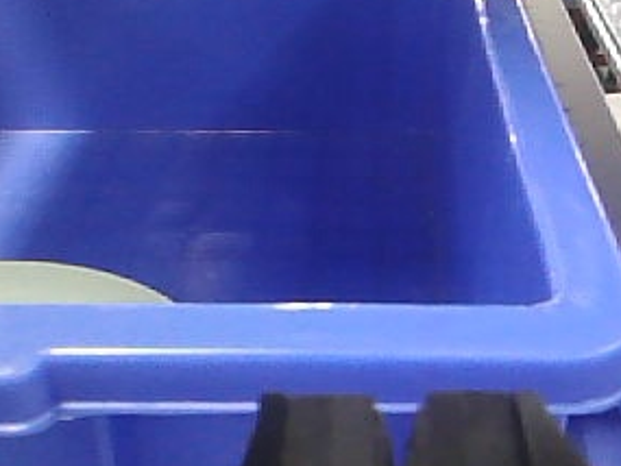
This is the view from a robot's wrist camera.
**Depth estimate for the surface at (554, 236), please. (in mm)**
231 mm

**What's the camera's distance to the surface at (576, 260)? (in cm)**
22.1 cm

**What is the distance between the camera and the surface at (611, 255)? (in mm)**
224 mm

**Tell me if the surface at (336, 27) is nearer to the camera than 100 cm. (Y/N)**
Y

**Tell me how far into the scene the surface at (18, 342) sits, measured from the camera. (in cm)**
19.8 cm

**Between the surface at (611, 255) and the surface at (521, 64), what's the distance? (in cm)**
11.7 cm

